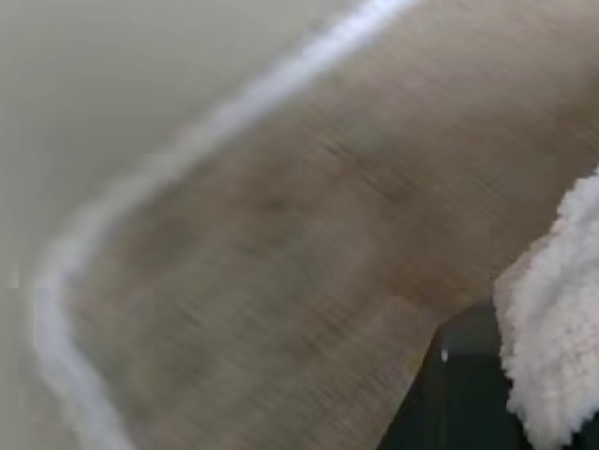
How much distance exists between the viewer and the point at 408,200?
126mm

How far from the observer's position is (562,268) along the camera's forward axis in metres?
0.07

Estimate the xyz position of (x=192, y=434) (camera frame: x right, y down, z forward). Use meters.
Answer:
(-0.013, 0.027, 0.107)

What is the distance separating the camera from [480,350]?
0.07m

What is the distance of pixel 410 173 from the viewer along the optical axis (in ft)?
0.43

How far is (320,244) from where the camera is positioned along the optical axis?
123 mm

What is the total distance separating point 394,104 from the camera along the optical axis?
5.56 inches

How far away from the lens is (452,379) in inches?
2.62

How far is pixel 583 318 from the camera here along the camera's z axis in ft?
0.22

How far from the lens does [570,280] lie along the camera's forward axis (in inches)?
2.67
